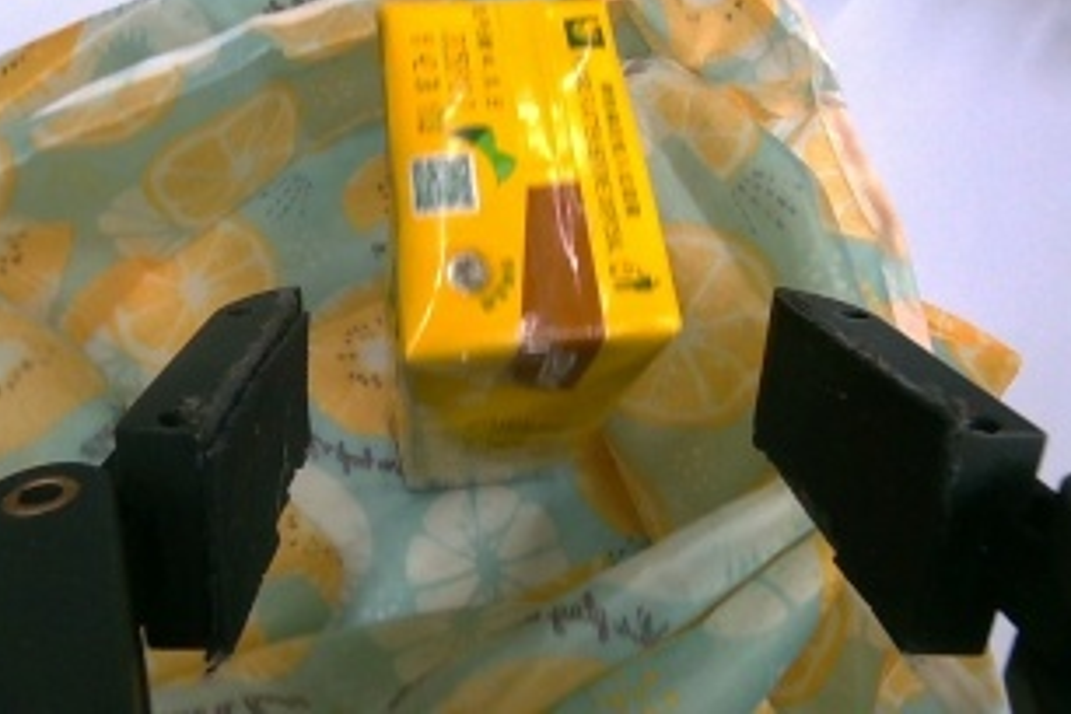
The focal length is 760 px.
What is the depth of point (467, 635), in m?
0.178
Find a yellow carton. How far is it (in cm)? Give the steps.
Location: (523, 225)
Edges: (395, 225), (657, 210)
Apparent size = sqrt((657 - 395)**2 + (225 - 210)**2) = 262 px
Physical size ~ 3.9 cm
Depth = focal length * physical size / apparent size = 760 * 3.9 / 262 = 11.3 cm
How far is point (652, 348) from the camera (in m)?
0.109
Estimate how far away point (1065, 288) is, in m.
0.236
